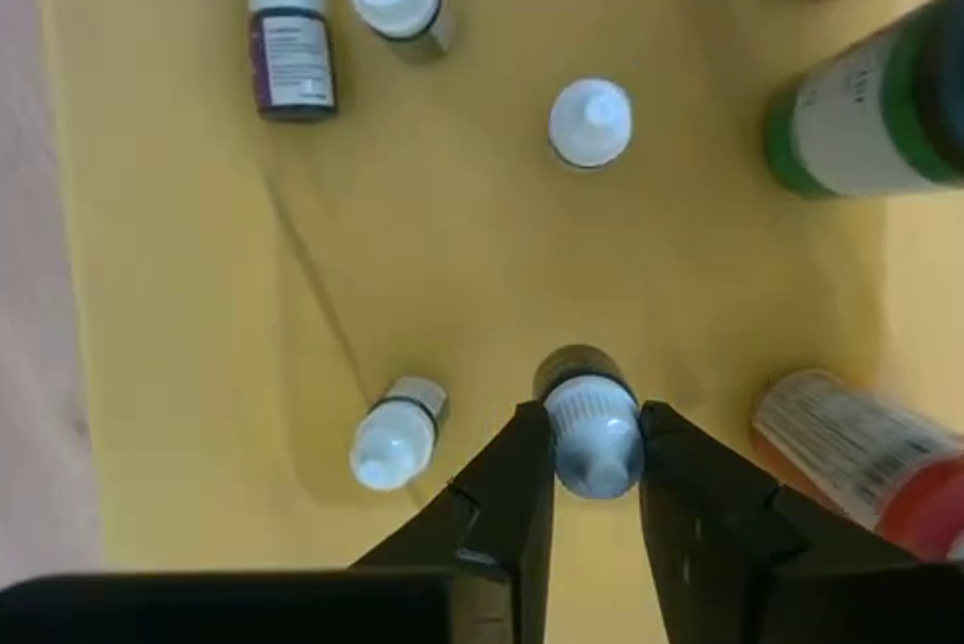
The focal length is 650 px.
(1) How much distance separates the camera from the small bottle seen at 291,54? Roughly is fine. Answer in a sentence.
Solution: Its depth is about 15 cm.
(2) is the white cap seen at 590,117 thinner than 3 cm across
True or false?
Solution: True
